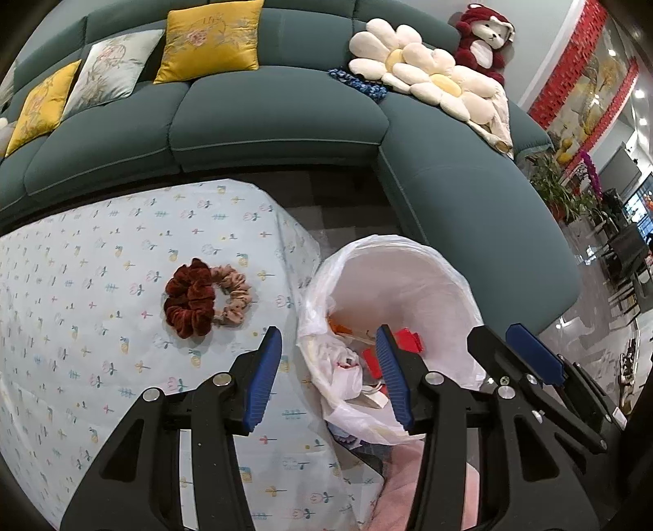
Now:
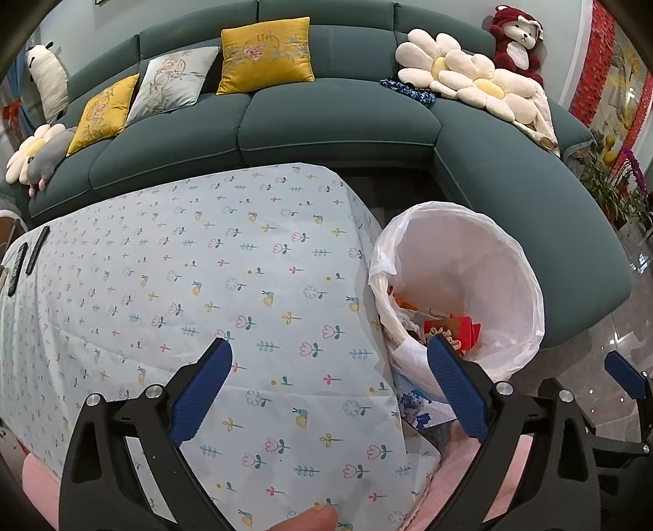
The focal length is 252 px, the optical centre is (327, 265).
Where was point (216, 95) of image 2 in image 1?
[153, 85]
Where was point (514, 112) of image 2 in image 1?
[469, 112]
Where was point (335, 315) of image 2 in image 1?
hidden
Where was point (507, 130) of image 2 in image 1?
[460, 130]
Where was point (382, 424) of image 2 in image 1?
[321, 475]
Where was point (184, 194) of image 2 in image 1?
[105, 221]
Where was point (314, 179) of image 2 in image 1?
[240, 203]
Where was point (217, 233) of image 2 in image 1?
[138, 277]
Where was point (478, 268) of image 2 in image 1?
[419, 297]
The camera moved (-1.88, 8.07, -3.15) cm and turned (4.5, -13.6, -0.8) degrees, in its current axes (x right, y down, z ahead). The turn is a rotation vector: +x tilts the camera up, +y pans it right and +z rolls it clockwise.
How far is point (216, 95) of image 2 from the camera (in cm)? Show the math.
Same point in image 1: (153, 85)
Lens distortion: too large to triangulate
Depth by eye ≈ 83.2 cm
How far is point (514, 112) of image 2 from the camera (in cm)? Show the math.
Same point in image 1: (469, 112)
Lens distortion: too large to triangulate
Depth by eye ≈ 75.4 cm
